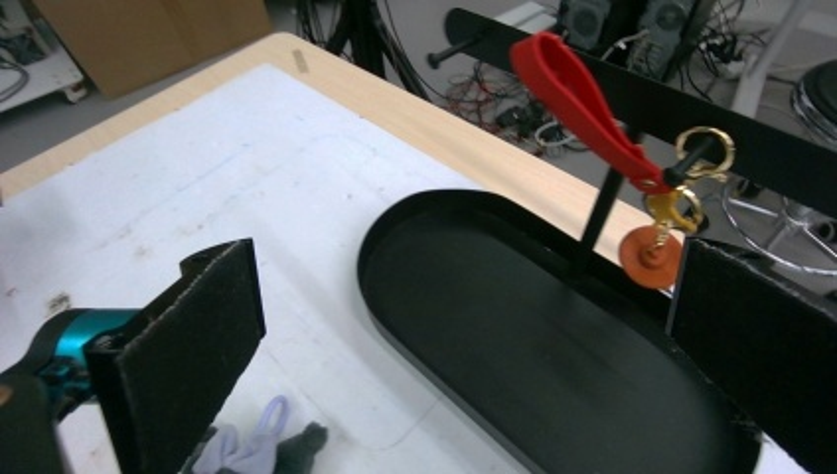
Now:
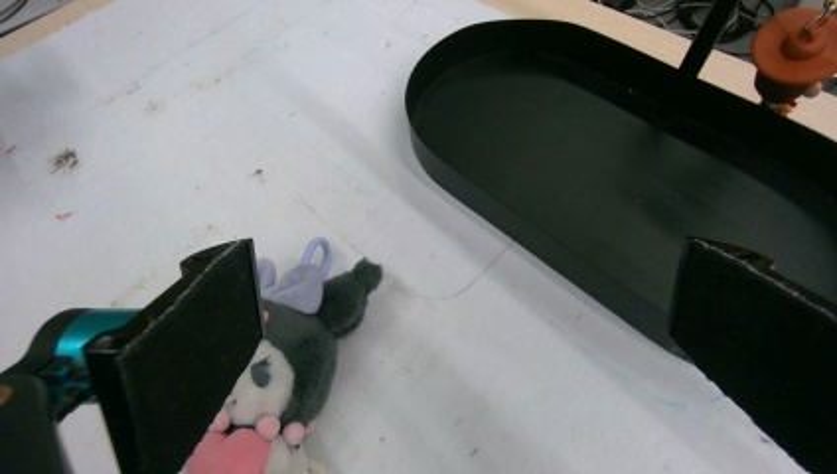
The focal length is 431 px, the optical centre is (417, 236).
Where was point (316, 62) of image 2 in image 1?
[287, 212]
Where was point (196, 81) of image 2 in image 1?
[181, 227]
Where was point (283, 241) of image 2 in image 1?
[247, 395]
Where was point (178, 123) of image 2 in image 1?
[163, 269]
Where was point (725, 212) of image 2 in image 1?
[618, 367]
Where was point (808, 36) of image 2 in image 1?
[652, 255]
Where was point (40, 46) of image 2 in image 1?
[45, 186]
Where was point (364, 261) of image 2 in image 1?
[312, 425]
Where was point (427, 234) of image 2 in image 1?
[371, 385]
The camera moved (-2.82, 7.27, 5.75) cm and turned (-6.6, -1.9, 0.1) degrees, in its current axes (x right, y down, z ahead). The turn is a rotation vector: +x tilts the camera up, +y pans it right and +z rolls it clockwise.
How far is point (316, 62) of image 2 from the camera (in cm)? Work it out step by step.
Match in image 1: (287, 212)
Lens distortion: small
With the camera's turn undone = (287, 212) rotated by (6.6, 1.9, -0.1) degrees = (301, 162)
Disparity in y = 162 - 62 = 100 px
Pixels from centre = 162 - 236 = -74 px
Depth = (focal length × move down - pixels from centre × move ahead) / disparity = (431 × 7.27 - (-74) × 5.75) / 100 = (3133.37 - (-425.5)) / 100 = 3558.87 / 100 = 35.6 cm
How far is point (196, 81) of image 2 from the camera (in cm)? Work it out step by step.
Match in image 1: (181, 227)
Lens distortion: small
With the camera's turn undone = (181, 227) rotated by (6.6, 1.9, -0.1) degrees = (197, 178)
Disparity in y = 178 - 81 = 97 px
Pixels from centre = 178 - 236 = -58 px
Depth = (focal length × move down - pixels from centre × move ahead) / disparity = (431 × 7.27 - (-58) × 5.75) / 97 = (3133.37 - (-333.5)) / 97 = 3466.87 / 97 = 35.7 cm
